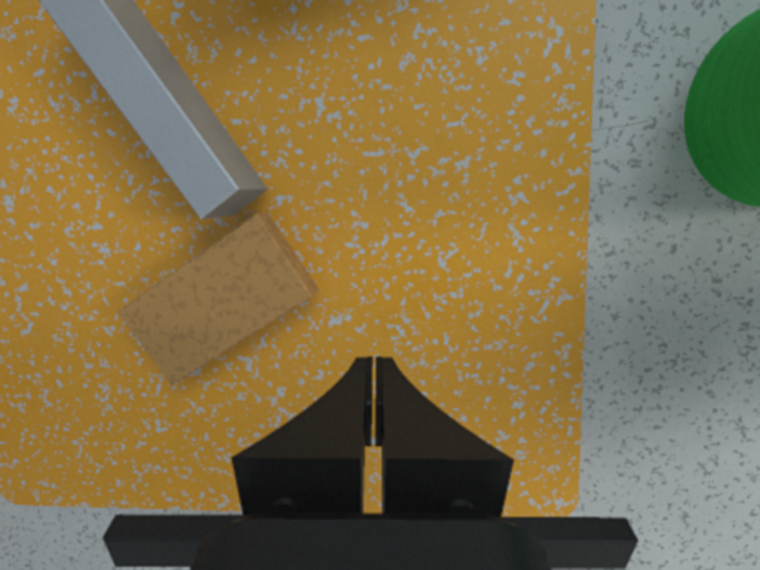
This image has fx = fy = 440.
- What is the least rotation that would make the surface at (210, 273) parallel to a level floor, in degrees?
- 0°
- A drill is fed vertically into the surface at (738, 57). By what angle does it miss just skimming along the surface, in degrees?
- 2°
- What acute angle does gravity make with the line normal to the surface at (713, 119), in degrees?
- 88°
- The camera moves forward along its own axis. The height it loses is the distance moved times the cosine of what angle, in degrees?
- 14°
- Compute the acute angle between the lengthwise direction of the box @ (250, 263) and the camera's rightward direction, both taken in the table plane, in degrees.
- 33°
